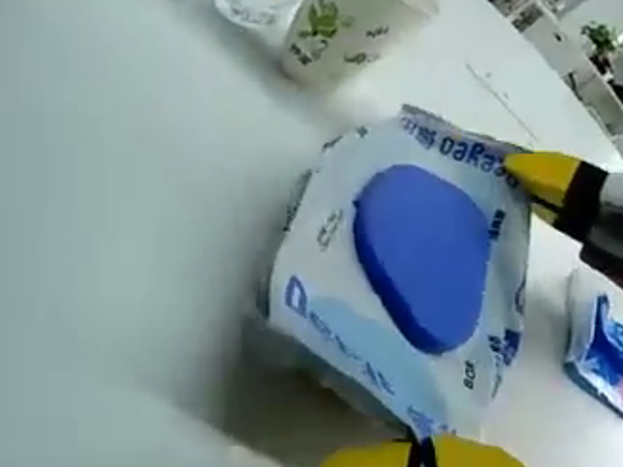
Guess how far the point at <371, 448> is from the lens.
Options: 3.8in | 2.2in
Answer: 3.8in
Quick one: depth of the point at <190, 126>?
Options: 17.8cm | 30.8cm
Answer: 17.8cm
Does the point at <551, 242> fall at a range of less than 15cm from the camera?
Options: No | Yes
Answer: No
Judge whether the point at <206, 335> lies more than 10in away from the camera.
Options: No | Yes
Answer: No
